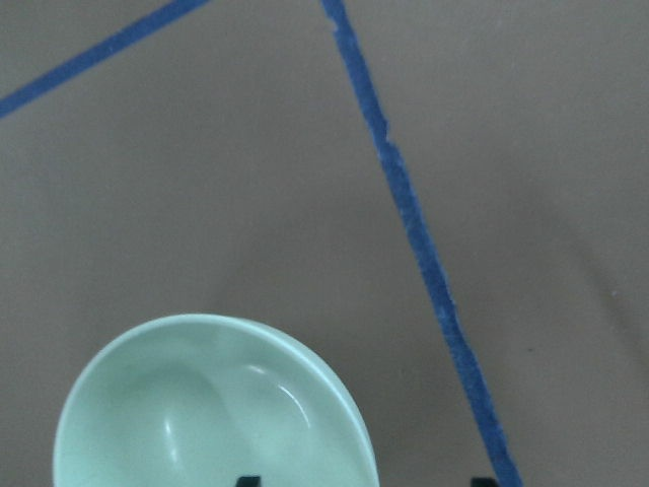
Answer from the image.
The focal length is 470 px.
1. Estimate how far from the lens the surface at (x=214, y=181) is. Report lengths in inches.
9.2 in
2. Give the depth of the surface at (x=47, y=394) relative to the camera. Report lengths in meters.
0.259 m
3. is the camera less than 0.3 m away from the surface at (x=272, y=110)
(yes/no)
Yes
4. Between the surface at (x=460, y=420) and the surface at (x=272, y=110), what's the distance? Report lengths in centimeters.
16.7 cm
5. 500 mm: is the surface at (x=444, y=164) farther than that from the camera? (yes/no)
No
